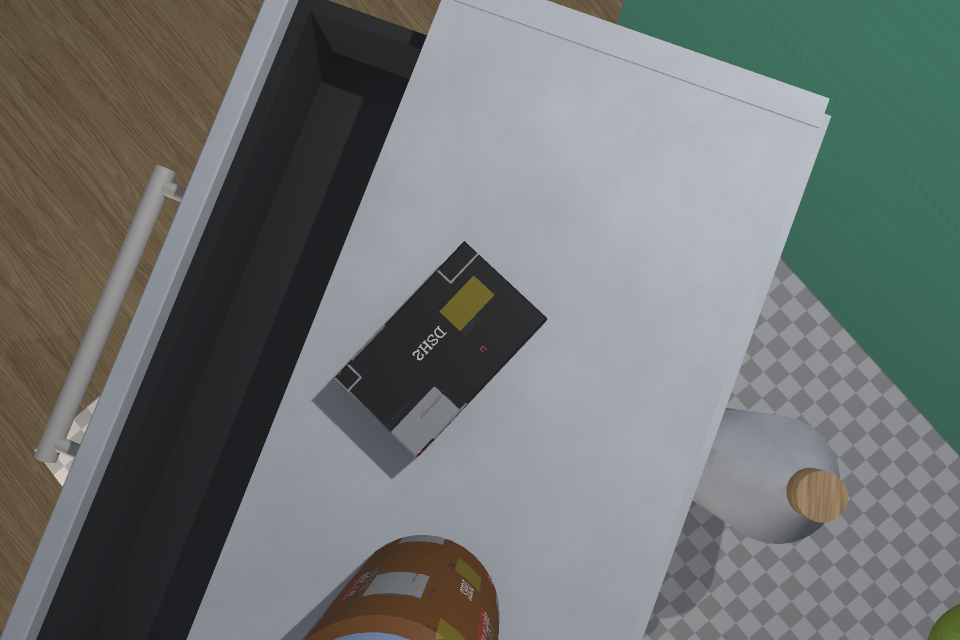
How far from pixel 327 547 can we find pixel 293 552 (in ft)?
0.052

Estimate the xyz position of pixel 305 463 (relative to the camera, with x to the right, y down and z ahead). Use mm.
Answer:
(-80, 66, 346)

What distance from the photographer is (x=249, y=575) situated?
34.3 centimetres

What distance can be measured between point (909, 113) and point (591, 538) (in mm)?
542

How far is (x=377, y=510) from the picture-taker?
34.3 centimetres

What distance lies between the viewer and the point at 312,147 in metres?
0.438

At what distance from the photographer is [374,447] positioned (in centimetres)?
34.5

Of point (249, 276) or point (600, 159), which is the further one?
point (249, 276)

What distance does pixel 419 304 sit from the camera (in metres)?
0.328

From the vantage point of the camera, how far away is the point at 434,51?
35.8cm

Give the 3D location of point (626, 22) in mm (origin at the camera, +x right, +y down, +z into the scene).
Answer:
(193, -392, 994)

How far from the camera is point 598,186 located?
35.0 cm

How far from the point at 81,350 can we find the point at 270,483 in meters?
0.139

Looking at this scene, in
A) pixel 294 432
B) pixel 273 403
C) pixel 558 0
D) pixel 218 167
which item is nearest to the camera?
pixel 294 432

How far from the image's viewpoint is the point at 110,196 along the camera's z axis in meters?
1.702

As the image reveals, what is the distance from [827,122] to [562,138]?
0.122m

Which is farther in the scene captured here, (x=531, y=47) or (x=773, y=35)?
(x=773, y=35)

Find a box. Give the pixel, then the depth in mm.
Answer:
[440, 349], 326 mm
